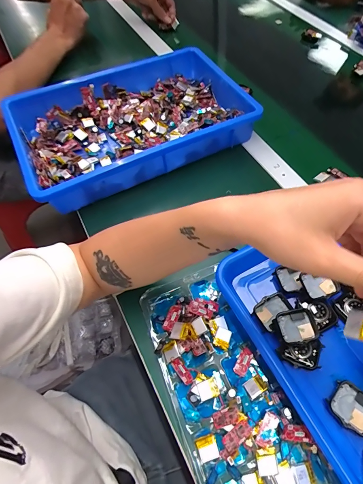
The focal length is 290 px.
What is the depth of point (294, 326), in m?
0.314
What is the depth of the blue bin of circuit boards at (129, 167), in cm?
50.3
